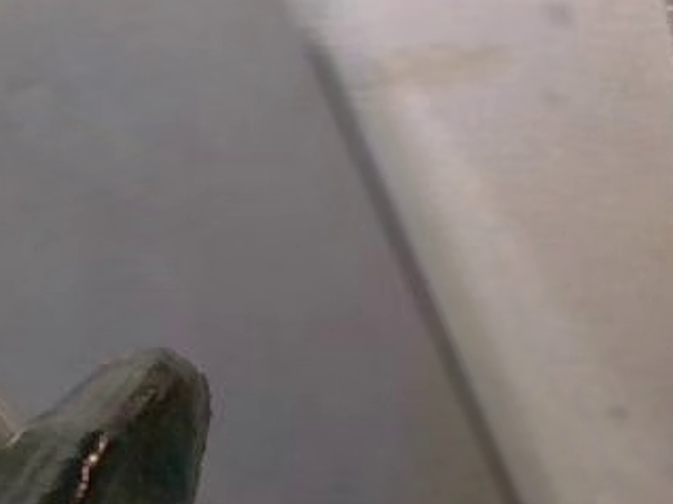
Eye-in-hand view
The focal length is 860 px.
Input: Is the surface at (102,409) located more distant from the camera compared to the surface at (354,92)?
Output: no
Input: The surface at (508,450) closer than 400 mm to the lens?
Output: no
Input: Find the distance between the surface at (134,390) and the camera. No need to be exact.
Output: 85 mm
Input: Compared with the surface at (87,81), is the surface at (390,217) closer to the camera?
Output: no
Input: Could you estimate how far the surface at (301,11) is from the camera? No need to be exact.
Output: 663 mm
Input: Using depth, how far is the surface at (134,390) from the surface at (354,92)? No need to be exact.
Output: 622 mm
